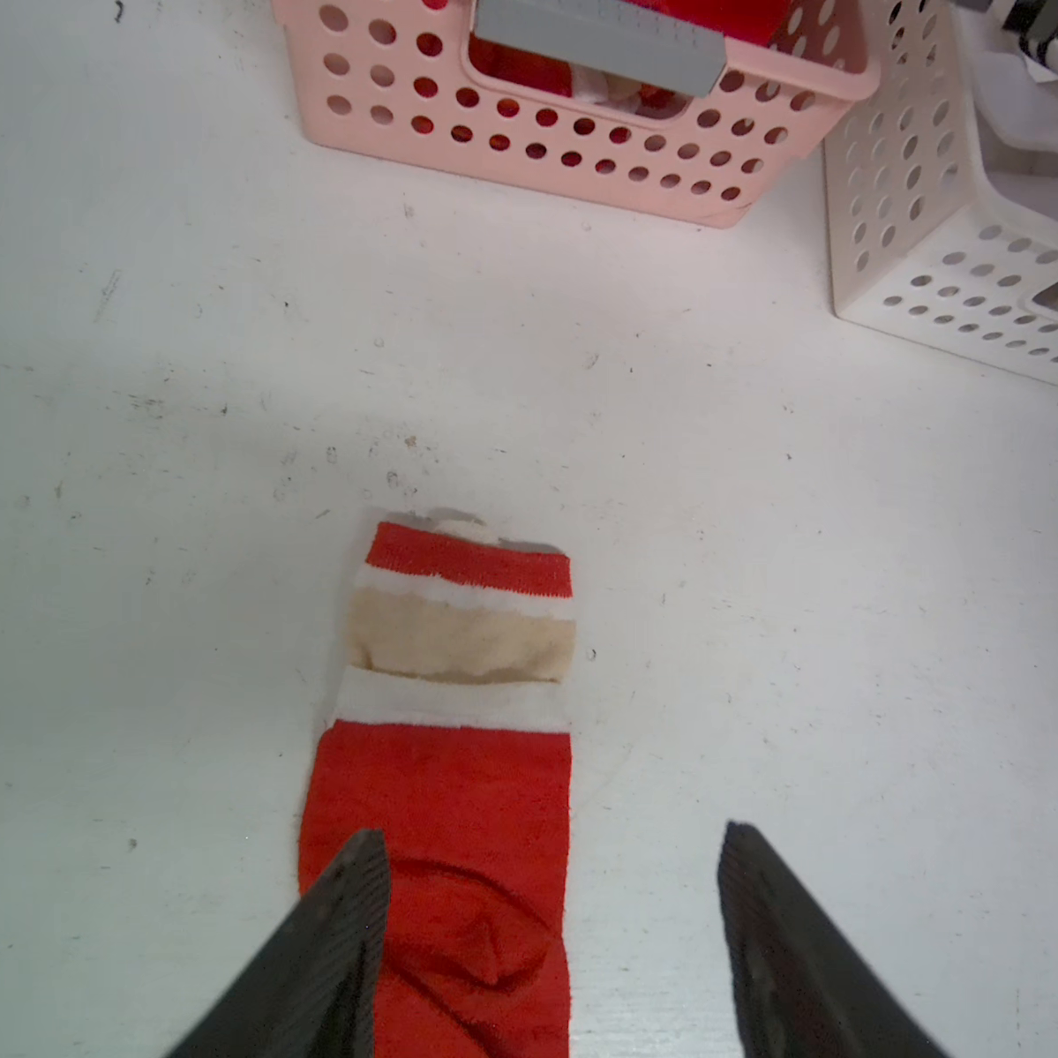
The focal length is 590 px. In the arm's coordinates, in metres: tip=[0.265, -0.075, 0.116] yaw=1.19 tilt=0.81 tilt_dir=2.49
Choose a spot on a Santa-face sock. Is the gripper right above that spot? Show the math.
Santa-face sock: pixel (442, 755)
Where the gripper would land: (472, 789)
Gap right in the picture ~ -0.010 m
Gap up in the picture ~ 0.009 m
Picture right, in the arm's axes = (cos(yaw), sin(yaw)) = (cos(1.19), sin(1.19)) = (0.372, 0.928)
Picture up, in the arm's axes = (-sin(yaw), cos(yaw)) = (-0.928, 0.372)
Move = gap right * picture right + gap up * picture up = -0.010 * (0.372, 0.928) + 0.009 * (-0.928, 0.372) = (-0.012, -0.006) m
Goal = tip + move = (0.265, -0.075) + (-0.012, -0.006) = (0.253, -0.081) m
Length of the move = sqrt((-0.012)**2 + (-0.006)**2) = 0.013 m
Lined up (within 0.02 m)? 0.013 < 0.02, so yes
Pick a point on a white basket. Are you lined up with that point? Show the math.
White basket: pixel (942, 255)
Where the gripper would land: (472, 789)
Gap right in the picture ~ 0.176 m
Gap up in the picture ~ 0.187 m
Picture right, in the arm's axes = (cos(yaw), sin(yaw)) = (cos(1.19), sin(1.19)) = (0.372, 0.928)
Picture up, in the arm's axes = (-sin(yaw), cos(yaw)) = (-0.928, 0.372)
Move = gap right * picture right + gap up * picture up = 0.176 * (0.372, 0.928) + 0.187 * (-0.928, 0.372) = (-0.108, 0.233) m
Goal = tip + move = (0.265, -0.075) + (-0.108, 0.233) = (0.157, 0.158) m
Length of the move = sqrt((-0.108)**2 + 0.233**2) = 0.257 m
Lined up (within 0.02 m)? 0.257 >= 0.02, so no
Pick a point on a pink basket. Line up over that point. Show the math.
Pink basket: pixel (395, 97)
Where the gripper would land: (472, 789)
Gap right in the picture ~ -0.040 m
Gap up in the picture ~ 0.217 m
Picture right, in the arm's axes = (cos(yaw), sin(yaw)) = (cos(1.19), sin(1.19)) = (0.372, 0.928)
Picture up, in the arm's axes = (-sin(yaw), cos(yaw)) = (-0.928, 0.372)
Move = gap right * picture right + gap up * picture up = -0.040 * (0.372, 0.928) + 0.217 * (-0.928, 0.372) = (-0.216, 0.044) m
Goal = tip + move = (0.265, -0.075) + (-0.216, 0.044) = (0.049, -0.031) m
Length of the move = sqrt((-0.216)**2 + 0.044**2) = 0.220 m
Lined up to begin with (within 0.02 m)? 0.220 >= 0.02, so no
